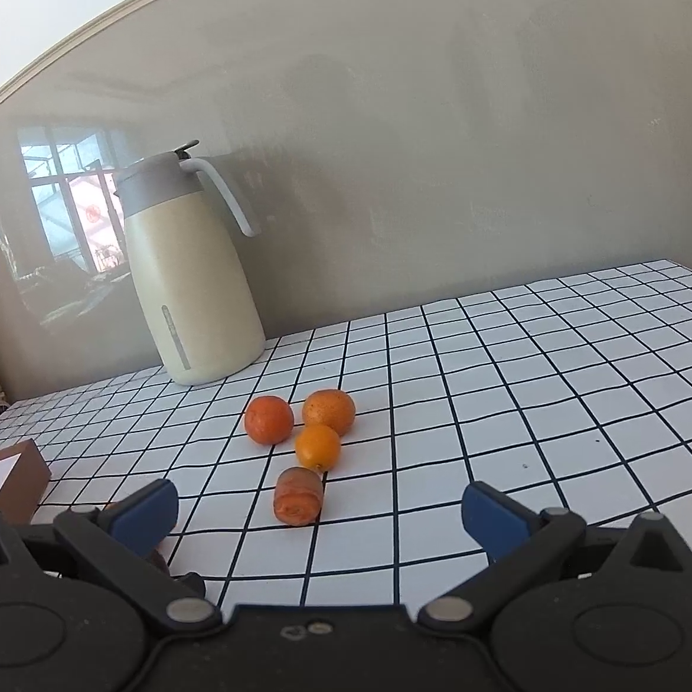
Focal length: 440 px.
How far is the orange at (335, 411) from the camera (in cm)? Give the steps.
Real size ≈ 3.8 cm
Opposite edges: (304, 402), (354, 417)
Size in pixels = √((354 − 304)² + (417 − 402)²) = 52 px
Depth = focal length × real size / size in pixels = 440 × 3.8 / 52 = 32.2 cm
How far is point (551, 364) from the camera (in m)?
0.328
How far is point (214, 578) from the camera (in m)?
0.226
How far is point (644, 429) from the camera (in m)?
0.223
